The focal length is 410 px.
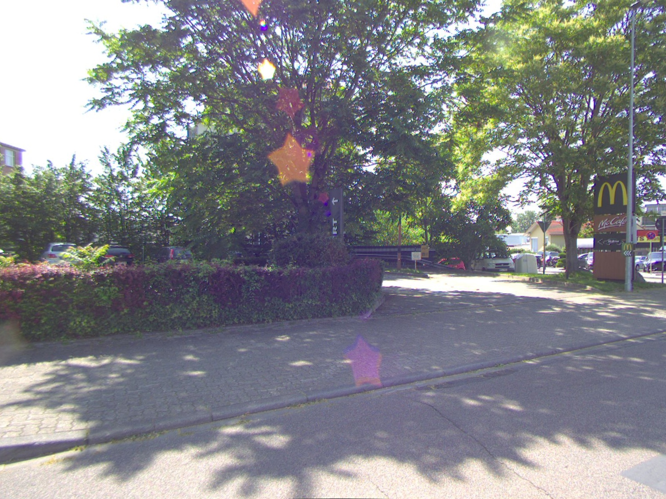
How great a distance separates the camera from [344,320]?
8.28 meters

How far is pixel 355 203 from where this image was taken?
39.1ft

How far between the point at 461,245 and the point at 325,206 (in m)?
16.7

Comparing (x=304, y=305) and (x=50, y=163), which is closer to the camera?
(x=304, y=305)

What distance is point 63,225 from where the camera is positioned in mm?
27350

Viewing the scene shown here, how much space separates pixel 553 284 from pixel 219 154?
13.2m

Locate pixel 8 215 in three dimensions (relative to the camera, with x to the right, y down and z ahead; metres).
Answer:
(-20.36, -2.05, 26.28)

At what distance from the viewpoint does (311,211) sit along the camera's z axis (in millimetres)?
12510

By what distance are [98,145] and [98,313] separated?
79.7 feet

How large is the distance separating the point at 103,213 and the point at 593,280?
92.4 feet

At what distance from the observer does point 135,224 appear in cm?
2677

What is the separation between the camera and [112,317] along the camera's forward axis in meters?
6.51

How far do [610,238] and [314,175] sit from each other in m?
12.5

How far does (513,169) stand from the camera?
1868cm

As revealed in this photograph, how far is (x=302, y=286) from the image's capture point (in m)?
8.17

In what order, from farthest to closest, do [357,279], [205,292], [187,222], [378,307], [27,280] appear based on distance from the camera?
1. [187,222]
2. [378,307]
3. [357,279]
4. [205,292]
5. [27,280]

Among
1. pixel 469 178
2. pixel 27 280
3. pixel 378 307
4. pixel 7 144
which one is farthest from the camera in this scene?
pixel 7 144

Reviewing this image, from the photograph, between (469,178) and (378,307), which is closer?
(378,307)

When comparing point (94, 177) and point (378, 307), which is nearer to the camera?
point (378, 307)

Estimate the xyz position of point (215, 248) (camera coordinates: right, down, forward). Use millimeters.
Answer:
(-3453, -41, 12192)

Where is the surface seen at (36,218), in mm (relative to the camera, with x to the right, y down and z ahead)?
(-18433, -1833, 25980)

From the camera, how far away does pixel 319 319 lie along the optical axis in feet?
26.9

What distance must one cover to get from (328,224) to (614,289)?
11.0m
